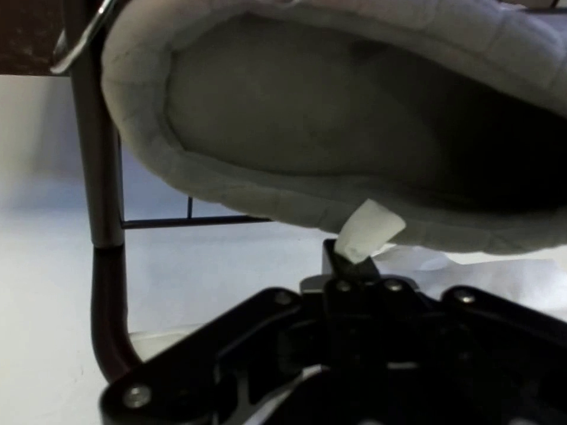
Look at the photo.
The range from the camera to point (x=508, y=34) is five inches.
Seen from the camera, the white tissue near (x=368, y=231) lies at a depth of six inches.
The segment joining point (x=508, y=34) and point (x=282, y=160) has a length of three inches.
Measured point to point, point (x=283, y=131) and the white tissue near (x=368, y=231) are two inches apart.
